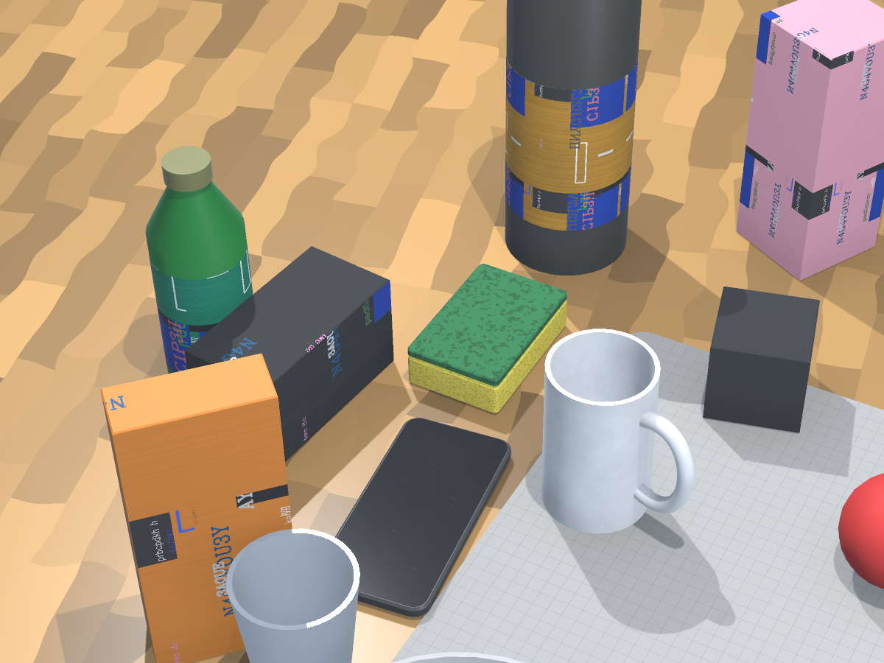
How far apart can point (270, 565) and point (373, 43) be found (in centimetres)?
65.5

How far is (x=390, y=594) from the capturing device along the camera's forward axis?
1011 millimetres

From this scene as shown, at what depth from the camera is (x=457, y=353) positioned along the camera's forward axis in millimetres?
1137

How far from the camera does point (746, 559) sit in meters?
1.04

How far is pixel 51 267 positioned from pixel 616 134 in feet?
1.36

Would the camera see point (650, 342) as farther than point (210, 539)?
Yes

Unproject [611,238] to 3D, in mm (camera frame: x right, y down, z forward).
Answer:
(119, -65, 1237)

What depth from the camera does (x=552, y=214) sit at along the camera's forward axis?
1210 mm

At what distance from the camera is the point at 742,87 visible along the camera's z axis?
4.669 ft

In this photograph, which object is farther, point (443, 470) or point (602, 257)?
point (602, 257)

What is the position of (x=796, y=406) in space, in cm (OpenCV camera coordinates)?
(22.2, 4.7, 110.2)

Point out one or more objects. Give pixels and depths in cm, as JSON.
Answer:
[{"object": "box", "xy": [197, 493], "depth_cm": 90.7}, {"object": "cube", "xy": [760, 359], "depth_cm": 108.5}]

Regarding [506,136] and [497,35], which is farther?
[497,35]

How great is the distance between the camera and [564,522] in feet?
3.47

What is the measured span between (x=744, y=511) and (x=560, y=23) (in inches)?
12.81

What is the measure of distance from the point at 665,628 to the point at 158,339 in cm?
41.1

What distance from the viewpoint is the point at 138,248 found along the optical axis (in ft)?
4.19

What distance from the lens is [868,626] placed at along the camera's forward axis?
1.00m
